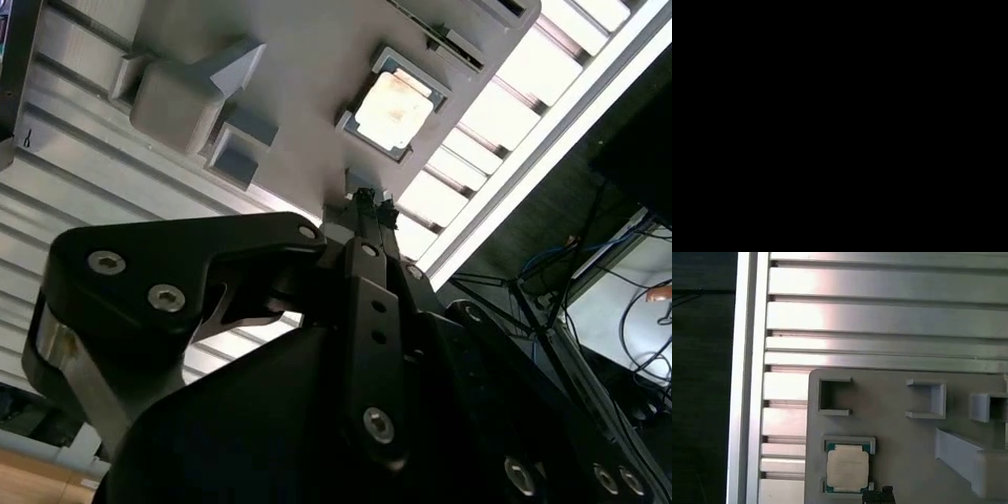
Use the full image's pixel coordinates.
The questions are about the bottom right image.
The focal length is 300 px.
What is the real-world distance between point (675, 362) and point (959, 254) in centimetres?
121.7

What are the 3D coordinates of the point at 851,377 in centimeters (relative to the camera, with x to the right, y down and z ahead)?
(1.3, -0.1, 32.8)

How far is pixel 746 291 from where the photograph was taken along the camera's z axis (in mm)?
348

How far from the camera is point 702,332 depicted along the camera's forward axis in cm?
124.8

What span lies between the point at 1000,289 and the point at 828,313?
19.9 centimetres

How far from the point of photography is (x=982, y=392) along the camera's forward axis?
31.8 cm

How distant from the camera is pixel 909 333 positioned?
1.093 ft

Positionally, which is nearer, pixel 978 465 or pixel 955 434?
pixel 978 465

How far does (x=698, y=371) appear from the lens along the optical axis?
4.063 feet

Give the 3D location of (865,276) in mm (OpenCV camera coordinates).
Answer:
(29, -115, 341)

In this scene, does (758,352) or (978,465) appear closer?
(978,465)

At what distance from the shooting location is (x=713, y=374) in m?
1.233

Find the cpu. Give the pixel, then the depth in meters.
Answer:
(846,469), 0.309 meters

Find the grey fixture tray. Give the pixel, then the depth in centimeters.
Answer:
(907, 449), 32.0 centimeters

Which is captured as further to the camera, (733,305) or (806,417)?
(733,305)

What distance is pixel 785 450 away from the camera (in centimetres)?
33.8

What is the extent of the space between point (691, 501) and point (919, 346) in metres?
1.217

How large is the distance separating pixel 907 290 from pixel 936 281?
0.035 m

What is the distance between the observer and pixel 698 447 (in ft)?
3.985
